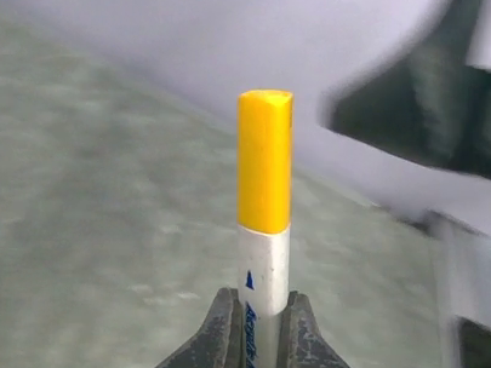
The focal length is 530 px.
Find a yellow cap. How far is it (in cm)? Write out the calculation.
Pixel: (263, 105)
Edges: (264, 90), (264, 233)
Apparent span = 233 - 90 = 143 px
Actual span ≈ 3.0 cm
Depth = focal length × actual span / apparent span = 530 × 3.0 / 143 = 11.1 cm
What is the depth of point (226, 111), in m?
0.694
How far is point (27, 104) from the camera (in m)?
0.499
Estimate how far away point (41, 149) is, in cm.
47.2
